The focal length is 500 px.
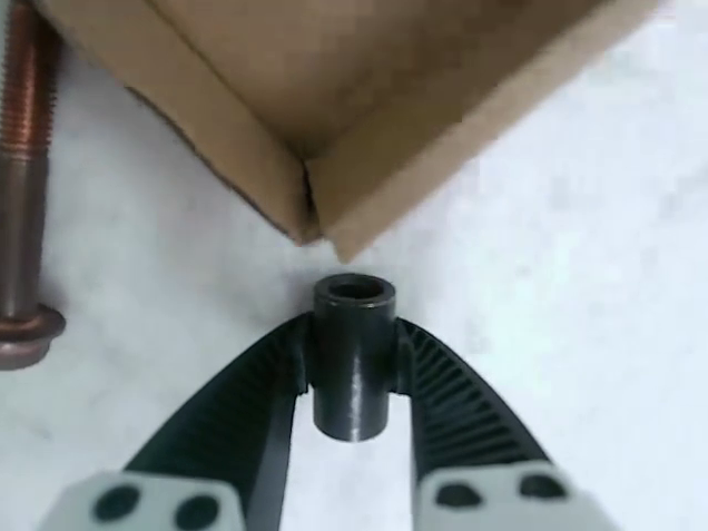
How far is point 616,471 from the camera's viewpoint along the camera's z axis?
0.165 metres

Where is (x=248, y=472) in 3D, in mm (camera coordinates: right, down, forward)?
(-18, 35, 85)

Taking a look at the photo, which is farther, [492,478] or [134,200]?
[134,200]

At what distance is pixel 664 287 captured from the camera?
143 mm

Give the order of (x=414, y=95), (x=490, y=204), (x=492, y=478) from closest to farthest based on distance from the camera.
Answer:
(x=492, y=478) < (x=414, y=95) < (x=490, y=204)

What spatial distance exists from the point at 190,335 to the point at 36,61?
0.075 meters

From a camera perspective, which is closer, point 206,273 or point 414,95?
point 414,95

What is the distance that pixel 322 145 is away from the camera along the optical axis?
11.8cm

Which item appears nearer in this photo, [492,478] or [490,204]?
[492,478]

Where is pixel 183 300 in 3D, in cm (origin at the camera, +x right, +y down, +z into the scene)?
(-4.6, 0.9, 13.8)

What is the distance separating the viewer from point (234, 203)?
128mm

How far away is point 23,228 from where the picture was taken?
0.382 ft

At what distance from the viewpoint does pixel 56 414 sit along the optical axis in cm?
14.8

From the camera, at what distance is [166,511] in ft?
0.238

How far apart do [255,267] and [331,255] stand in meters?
0.021

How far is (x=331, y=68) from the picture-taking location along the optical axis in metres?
0.113

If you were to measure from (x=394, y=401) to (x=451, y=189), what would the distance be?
0.216 feet

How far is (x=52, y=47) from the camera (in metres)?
0.109

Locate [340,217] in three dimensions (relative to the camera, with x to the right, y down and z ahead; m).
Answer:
(-0.002, -0.008, 0.084)

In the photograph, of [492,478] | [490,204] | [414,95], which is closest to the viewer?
[492,478]

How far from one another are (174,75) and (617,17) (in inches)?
2.90

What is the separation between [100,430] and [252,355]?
0.069m

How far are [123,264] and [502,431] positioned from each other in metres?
0.101
